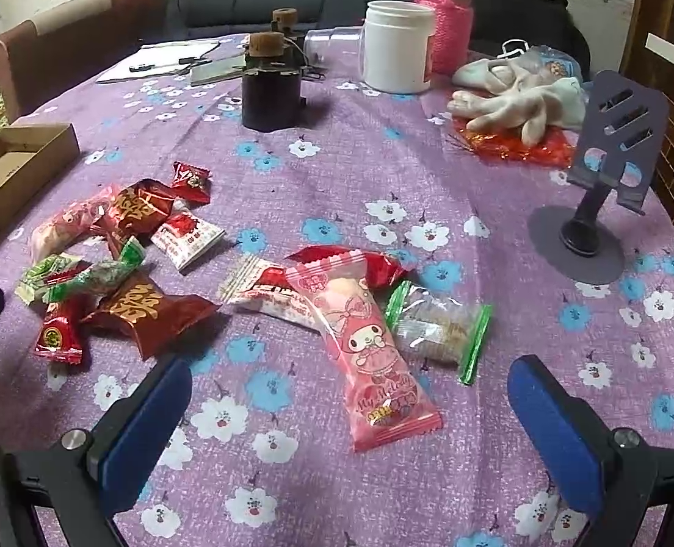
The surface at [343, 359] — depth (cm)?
Depth: 15.8 cm.
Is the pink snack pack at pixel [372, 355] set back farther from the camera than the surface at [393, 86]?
no
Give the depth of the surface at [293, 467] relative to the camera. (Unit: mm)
144 mm, roughly.
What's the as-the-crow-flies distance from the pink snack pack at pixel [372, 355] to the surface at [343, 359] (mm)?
Somewhere around 12 mm.
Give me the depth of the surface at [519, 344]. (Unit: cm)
The depth is 18.2 cm.
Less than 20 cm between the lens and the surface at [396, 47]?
no
